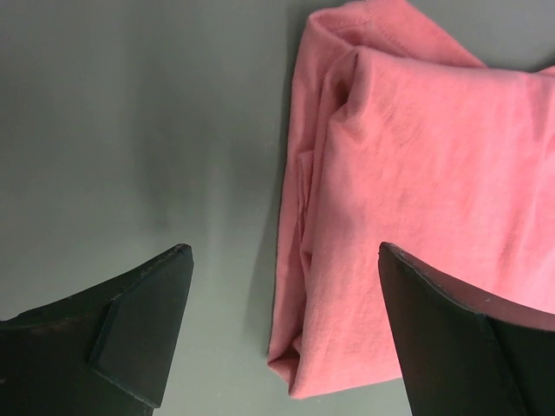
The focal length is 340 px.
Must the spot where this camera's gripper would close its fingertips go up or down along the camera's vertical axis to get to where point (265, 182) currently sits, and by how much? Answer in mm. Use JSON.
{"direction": "up", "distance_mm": 32}

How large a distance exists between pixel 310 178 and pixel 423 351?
0.302 feet

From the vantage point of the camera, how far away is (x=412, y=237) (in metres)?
0.185

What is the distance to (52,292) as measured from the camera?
0.151m

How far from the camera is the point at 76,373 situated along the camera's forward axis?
2.70 inches

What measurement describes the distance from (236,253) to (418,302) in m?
0.102

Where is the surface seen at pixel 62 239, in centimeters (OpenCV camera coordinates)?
(-9.4, 1.3, 14.4)

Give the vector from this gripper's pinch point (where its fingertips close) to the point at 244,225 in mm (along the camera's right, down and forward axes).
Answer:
(-21, -10, 27)

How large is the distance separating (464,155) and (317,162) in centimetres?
8.3

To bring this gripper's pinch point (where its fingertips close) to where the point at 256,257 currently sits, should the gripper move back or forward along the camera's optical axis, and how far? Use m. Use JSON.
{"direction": "forward", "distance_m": 0.038}

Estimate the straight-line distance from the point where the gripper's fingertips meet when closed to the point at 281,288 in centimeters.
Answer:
5.3

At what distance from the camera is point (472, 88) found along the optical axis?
0.164 metres

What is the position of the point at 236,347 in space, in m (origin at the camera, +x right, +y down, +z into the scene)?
(-0.028, 0.084, 0.205)

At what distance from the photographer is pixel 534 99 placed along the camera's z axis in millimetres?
192

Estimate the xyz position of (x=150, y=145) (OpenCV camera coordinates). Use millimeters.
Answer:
(-56, -27, 145)

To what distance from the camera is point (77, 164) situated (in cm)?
13.6

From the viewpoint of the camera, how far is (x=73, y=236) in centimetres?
14.5

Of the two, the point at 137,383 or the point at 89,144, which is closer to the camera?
the point at 137,383

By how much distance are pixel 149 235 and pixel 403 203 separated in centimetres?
12.8

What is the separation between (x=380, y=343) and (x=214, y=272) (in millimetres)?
99

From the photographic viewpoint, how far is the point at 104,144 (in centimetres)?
13.7

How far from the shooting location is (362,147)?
158 millimetres

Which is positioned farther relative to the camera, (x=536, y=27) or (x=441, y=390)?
(x=536, y=27)

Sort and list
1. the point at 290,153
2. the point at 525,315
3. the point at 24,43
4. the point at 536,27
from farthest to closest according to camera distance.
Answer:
1. the point at 536,27
2. the point at 290,153
3. the point at 24,43
4. the point at 525,315

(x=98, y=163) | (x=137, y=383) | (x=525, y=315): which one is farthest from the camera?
(x=98, y=163)

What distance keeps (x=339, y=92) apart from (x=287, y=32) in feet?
0.118
